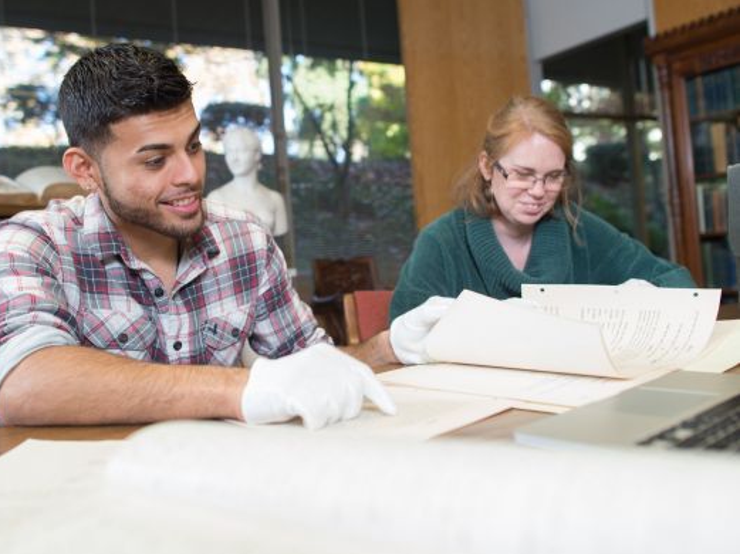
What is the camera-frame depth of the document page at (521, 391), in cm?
82.7
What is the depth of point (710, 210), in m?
3.93
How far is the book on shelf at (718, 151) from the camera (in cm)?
388.5
